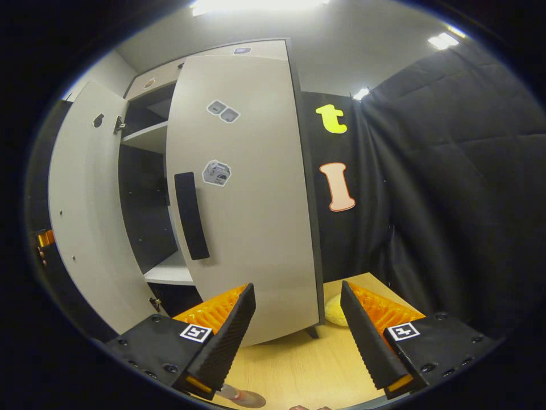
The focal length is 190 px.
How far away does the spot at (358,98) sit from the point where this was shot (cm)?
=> about 115.9 centimeters
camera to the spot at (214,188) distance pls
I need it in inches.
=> about 11.9 inches
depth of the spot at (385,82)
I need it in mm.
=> about 768 millimeters
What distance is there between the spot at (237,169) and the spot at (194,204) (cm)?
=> about 10.0 centimeters
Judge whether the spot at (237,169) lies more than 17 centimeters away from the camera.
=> yep
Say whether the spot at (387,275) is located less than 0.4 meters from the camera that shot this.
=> nope
